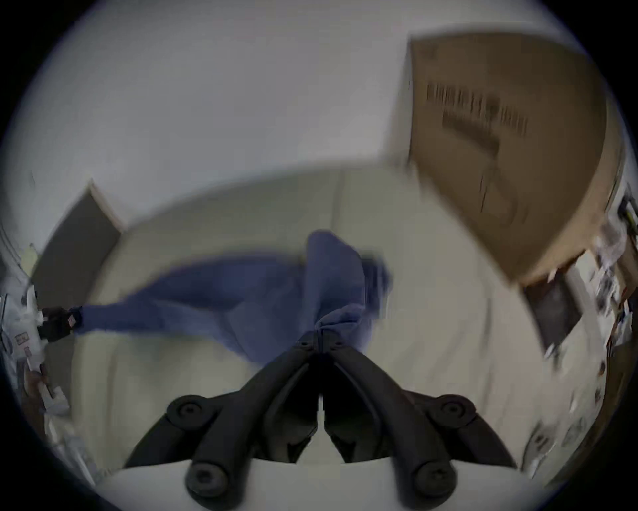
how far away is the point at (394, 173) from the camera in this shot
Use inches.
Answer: 17.9in
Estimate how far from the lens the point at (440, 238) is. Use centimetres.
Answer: 30.1cm
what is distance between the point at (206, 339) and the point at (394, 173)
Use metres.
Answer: 0.561m
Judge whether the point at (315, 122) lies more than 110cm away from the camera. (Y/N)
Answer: N
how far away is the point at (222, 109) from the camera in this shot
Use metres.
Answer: 0.439m
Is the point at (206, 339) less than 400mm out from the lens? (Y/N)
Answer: Y
